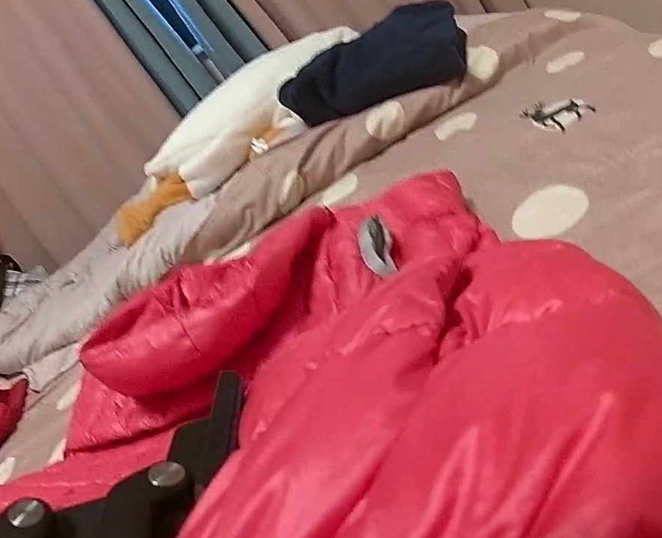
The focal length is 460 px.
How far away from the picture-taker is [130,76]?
1.374 meters

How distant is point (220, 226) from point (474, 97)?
1.482ft

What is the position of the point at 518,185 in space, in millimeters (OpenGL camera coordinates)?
(172, 74, -386)

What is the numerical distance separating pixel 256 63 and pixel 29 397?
85.1cm

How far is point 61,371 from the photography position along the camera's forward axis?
743 mm

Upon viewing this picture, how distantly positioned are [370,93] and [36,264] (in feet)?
5.314

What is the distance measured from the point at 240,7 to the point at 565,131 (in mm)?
1229

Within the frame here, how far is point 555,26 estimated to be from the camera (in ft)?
2.000

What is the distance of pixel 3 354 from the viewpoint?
93.1 centimetres

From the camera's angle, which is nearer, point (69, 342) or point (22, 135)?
point (69, 342)

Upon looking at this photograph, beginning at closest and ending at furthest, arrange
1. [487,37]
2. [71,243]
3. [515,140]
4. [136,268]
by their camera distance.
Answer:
[515,140] → [487,37] → [136,268] → [71,243]

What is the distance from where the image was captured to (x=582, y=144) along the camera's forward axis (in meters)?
0.370

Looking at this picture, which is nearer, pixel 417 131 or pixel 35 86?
pixel 417 131

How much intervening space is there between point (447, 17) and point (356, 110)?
0.232 metres

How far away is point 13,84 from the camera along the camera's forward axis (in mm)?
1327

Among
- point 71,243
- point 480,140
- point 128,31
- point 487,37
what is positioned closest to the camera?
point 480,140

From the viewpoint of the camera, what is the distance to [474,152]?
0.497 meters

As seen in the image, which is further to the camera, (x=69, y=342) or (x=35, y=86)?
(x=35, y=86)

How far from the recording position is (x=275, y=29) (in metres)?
1.322

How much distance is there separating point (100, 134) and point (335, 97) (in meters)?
1.136

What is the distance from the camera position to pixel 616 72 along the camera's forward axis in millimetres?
424

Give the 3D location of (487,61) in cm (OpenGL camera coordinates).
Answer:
(25.6, 32.4, -64.5)

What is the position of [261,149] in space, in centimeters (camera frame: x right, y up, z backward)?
(-11.3, 20.0, -73.7)
